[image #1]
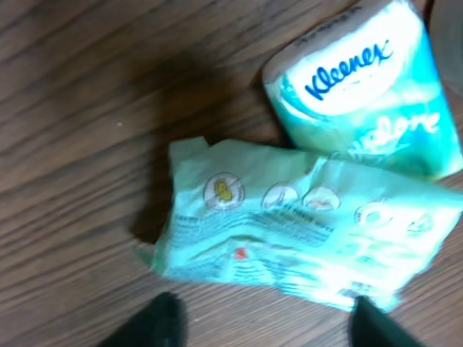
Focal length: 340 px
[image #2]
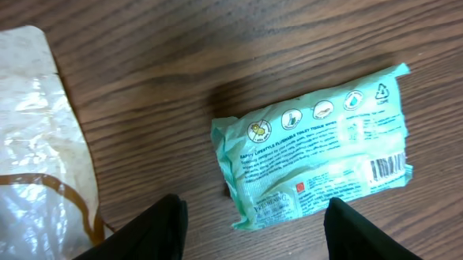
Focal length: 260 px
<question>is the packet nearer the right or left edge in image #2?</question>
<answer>right</answer>
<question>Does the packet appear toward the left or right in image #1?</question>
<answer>right</answer>
